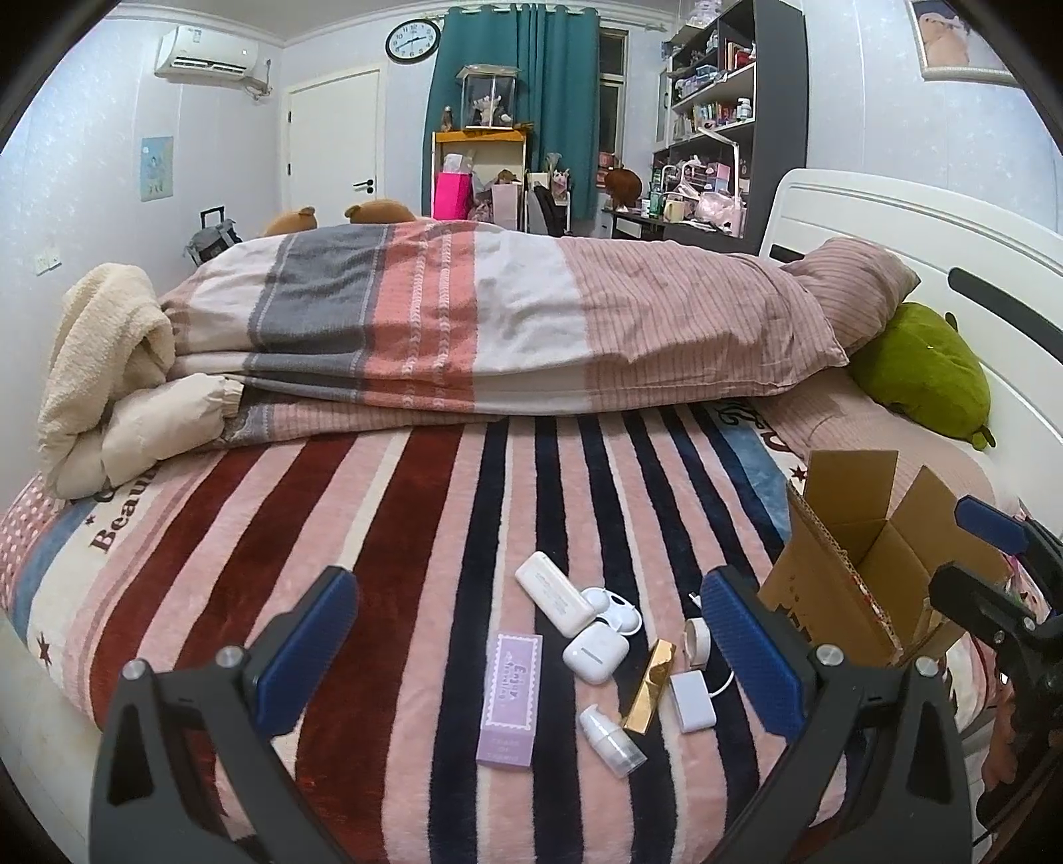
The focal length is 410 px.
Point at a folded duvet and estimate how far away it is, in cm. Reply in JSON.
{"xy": [499, 320], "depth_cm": 56.4}
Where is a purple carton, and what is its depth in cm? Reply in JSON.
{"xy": [510, 698], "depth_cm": 24.6}
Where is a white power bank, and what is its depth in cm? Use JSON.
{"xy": [555, 592], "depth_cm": 33.7}
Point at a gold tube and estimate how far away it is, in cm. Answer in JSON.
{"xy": [652, 675], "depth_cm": 27.6}
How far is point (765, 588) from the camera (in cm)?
31.5
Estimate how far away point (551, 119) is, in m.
2.08
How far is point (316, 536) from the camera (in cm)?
38.5
